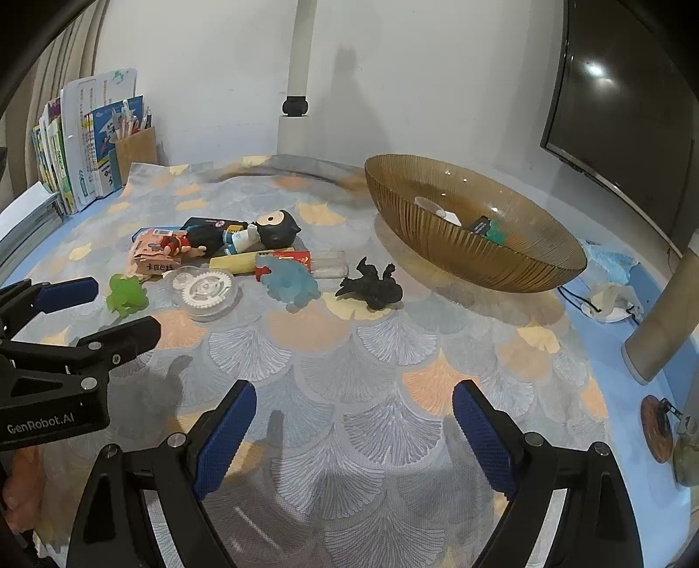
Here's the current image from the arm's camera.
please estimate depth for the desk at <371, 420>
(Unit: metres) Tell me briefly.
Estimated at 0.140 m.
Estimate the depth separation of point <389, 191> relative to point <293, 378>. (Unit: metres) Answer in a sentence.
My estimate is 0.040 m.
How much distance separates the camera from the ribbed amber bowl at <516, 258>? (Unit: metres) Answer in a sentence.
The camera is 0.158 m from the ribbed amber bowl at <516, 258>.
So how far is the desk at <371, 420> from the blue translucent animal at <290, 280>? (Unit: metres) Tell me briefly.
Just about 0.113 m.
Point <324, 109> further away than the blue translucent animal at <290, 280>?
yep
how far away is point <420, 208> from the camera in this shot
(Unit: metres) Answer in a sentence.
It's 0.175 m away.
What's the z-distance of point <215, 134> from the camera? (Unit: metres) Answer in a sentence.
It's 0.387 m away.
